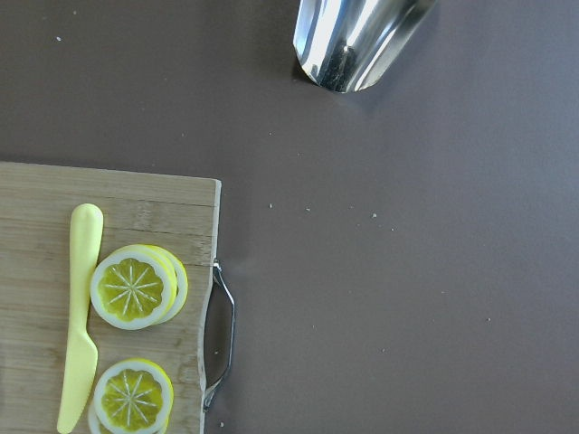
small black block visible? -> No
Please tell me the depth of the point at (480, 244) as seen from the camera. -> 32.7 cm
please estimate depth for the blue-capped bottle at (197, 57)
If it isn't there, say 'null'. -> null
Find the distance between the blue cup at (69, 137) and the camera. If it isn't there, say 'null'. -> null
